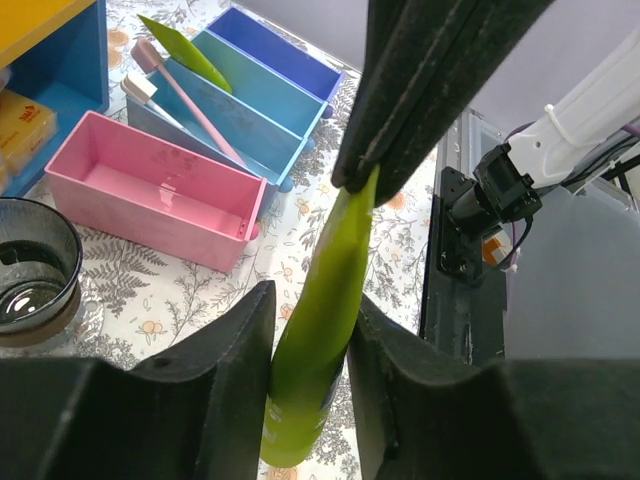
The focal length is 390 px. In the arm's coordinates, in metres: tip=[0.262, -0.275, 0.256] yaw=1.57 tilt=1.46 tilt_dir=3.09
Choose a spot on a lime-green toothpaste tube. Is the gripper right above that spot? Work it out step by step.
Lime-green toothpaste tube: pixel (307, 360)
Going straight down, the gripper lands at: (206, 403)
Gap right in the picture ≈ -0.013 m (as if seen from straight overhead; perspective puts the point's pixel right of the landing spot)
Gap up in the picture ≈ -0.036 m (as if seen from straight overhead; perspective puts the point's pixel above the landing spot)
Picture right, in the arm's axes = (cos(yaw), sin(yaw)) = (cos(1.57), sin(1.57)) = (0.001, 1.000)
Picture up, in the arm's axes = (-sin(yaw), cos(yaw)) = (-1.000, 0.001)
Move = gap right × picture right + gap up × picture up = -0.013 × (0.001, 1.000) + (-0.036) × (-1.000, 0.001) = (0.036, -0.013) m
Target = tip + move = (0.262, -0.275) + (0.036, -0.013) = (0.298, -0.288) m
Length of the move = √(0.036² + (-0.013)²) = 0.038 m
Lined up (within 0.02 m)? 0.038 ≥ 0.02, so no
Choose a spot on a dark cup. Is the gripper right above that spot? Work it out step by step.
Dark cup: pixel (41, 245)
Going straight down, the gripper lands at: (206, 403)
Gap right in the picture ≈ -0.140 m
Gap up in the picture ≈ 0.081 m
Picture right, in the arm's axes = (cos(yaw), sin(yaw)) = (cos(1.57), sin(1.57)) = (0.001, 1.000)
Picture up, in the arm's axes = (-sin(yaw), cos(yaw)) = (-1.000, 0.001)
Move = gap right × picture right + gap up × picture up = -0.140 × (0.001, 1.000) + 0.081 × (-1.000, 0.001) = (-0.081, -0.140) m
Target = tip + move = (0.262, -0.275) + (-0.081, -0.140) = (0.181, -0.415) m
Length of the move = √((-0.081)² + (-0.140)²) = 0.162 m
Lined up (within 0.02 m)? 0.162 ≥ 0.02, so no
